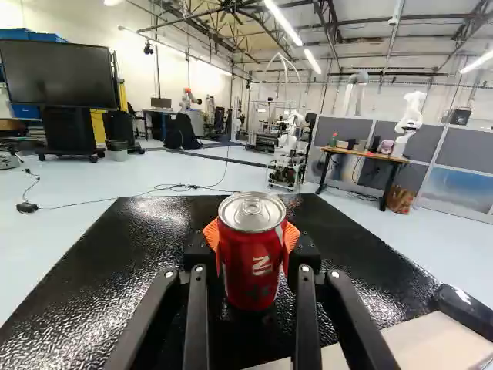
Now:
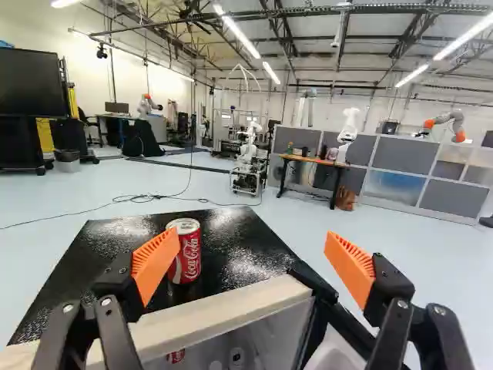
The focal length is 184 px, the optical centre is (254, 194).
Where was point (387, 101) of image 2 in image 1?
[449, 90]
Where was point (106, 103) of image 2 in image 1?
[152, 99]
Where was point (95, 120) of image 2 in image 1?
[142, 114]
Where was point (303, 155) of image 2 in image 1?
[349, 148]
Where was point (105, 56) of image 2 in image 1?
[151, 52]
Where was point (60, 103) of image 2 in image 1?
[111, 95]
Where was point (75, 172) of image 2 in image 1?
[123, 161]
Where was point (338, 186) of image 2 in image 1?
[391, 185]
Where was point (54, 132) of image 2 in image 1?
[106, 124]
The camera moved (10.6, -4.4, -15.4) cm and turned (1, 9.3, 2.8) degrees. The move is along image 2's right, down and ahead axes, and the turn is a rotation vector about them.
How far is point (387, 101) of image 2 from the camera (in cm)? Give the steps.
Same point in image 1: (449, 90)
Lens distortion: too large to triangulate
Estimated depth: about 642.6 cm
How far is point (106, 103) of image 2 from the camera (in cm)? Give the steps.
Same point in image 1: (152, 99)
Lens distortion: small
Without the rotation = (152, 99) rotated by (-1, -9.3, -2.8) degrees = (105, 99)
Parallax in y = 99 - 103 = -4 px, too small to triangulate
Estimated depth: about 575.0 cm
